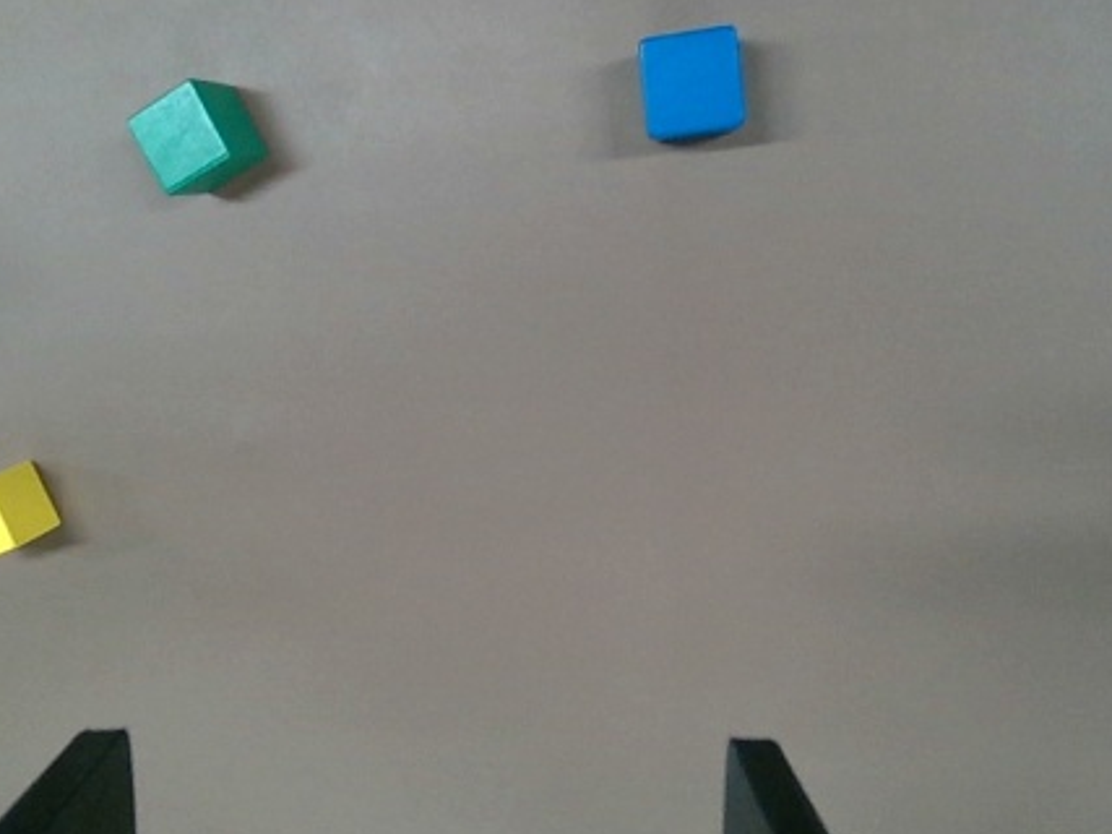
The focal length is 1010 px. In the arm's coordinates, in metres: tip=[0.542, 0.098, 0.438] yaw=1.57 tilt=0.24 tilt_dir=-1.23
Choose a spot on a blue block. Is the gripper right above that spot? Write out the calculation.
Blue block: pixel (694, 66)
Where the gripper would land: (654, 351)
Error right in the picture ≈ 0.022 m
Error up in the picture ≈ 0.152 m
Picture right, in the arm's axes = (cos(yaw), sin(yaw)) = (cos(1.57), sin(1.57)) = (0.001, 1.000)
Picture up, in the arm's axes = (-sin(yaw), cos(yaw)) = (-1.000, 0.001)
Move = error right × picture right + error up × picture up = 0.022 × (0.001, 1.000) + 0.152 × (-1.000, 0.001) = (-0.152, 0.022) m
Goal = tip + move = (0.542, 0.098) + (-0.152, 0.022) = (0.390, 0.120) m
Length of the move = √((-0.152)² + 0.022²) = 0.154 m
Lined up (within 0.02 m)? 0.154 ≥ 0.02, so no
